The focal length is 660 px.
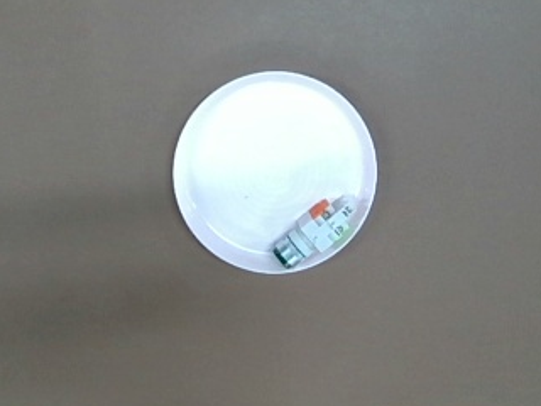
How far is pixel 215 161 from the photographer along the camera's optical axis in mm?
602

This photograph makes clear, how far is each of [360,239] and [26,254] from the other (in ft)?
1.045

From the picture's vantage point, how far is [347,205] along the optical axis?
1.933 feet

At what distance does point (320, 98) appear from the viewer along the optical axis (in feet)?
1.942

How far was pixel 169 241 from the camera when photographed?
2.023ft

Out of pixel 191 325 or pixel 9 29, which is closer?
pixel 9 29

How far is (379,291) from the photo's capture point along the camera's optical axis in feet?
2.072

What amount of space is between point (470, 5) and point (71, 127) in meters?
0.378

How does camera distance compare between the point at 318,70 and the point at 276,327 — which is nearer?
the point at 318,70

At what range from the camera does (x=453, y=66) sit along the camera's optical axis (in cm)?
59.9

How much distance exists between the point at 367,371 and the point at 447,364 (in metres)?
0.077

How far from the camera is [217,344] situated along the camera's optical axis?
2.084 ft

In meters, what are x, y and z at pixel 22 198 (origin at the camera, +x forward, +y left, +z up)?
(0.605, 0.234, 0.004)

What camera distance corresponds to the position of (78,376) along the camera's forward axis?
0.636m

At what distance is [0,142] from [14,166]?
0.025 meters

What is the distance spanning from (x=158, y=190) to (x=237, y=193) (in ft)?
0.244

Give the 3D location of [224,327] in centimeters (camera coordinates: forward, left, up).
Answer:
(63.2, 4.6, -12.0)

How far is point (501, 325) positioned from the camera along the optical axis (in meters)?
0.641

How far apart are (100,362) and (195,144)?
23.4 centimetres

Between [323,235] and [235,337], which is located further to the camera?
[235,337]

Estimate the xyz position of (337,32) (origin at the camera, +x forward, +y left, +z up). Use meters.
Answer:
(0.590, -0.059, 0.153)
